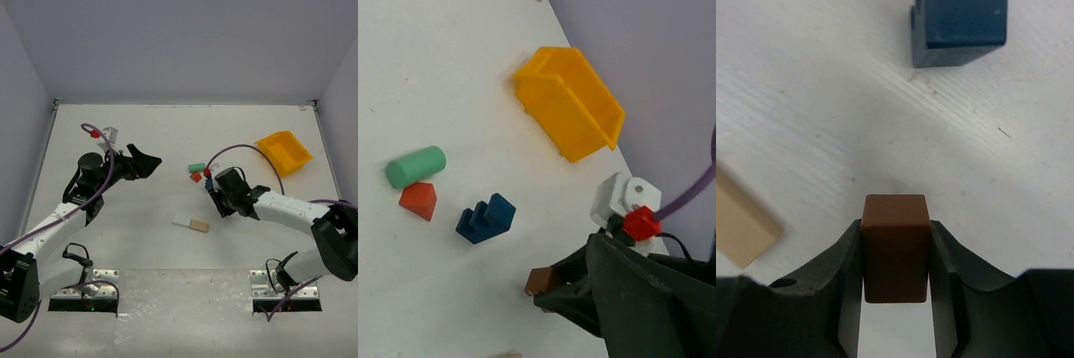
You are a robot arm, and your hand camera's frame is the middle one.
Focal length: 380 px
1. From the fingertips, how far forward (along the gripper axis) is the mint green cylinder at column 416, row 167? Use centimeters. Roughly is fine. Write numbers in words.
Twenty centimetres
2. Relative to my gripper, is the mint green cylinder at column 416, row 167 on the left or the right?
Left
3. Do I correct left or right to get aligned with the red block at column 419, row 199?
Left
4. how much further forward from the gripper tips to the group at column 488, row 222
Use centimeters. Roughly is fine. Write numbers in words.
Seventeen centimetres
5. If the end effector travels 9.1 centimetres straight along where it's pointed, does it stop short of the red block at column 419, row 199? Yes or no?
Yes
